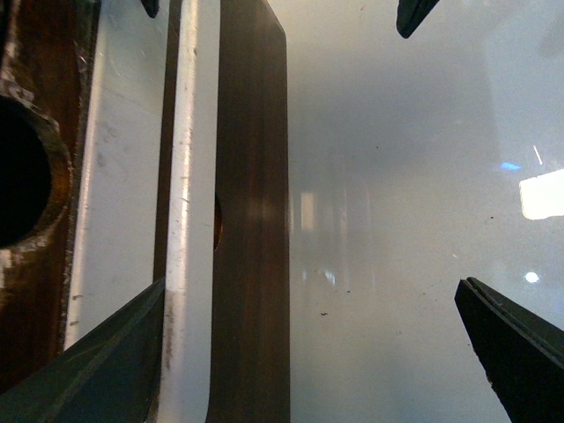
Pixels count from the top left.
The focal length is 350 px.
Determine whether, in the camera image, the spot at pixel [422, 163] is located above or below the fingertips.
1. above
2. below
1
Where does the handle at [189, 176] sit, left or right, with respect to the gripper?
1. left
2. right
1
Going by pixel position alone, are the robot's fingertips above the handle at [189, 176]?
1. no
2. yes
1
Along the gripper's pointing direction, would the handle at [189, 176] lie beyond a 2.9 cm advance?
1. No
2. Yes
1
